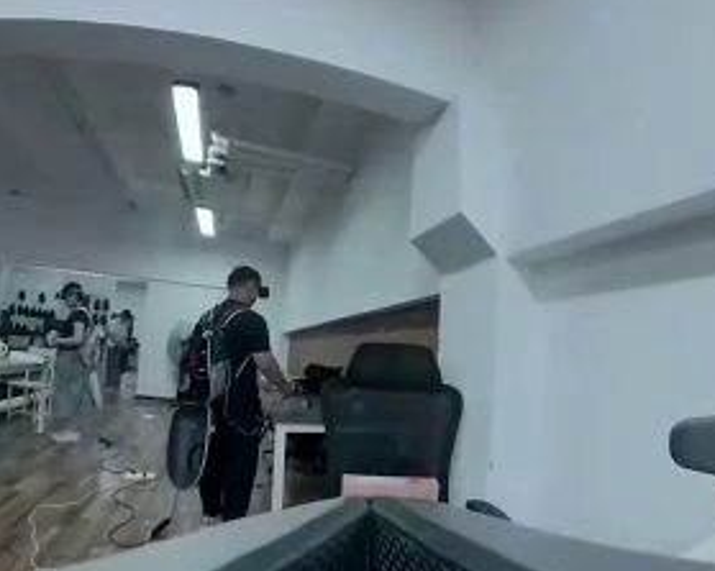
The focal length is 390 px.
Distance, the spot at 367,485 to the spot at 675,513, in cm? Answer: 90.3 cm.
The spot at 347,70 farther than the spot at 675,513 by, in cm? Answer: 64.3 cm.
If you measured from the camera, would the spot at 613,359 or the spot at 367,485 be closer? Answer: The spot at 613,359.
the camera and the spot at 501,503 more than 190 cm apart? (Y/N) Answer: N.
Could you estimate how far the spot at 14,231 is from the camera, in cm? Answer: 435.4 cm.
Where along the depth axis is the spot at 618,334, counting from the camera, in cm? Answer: 100.4 cm.
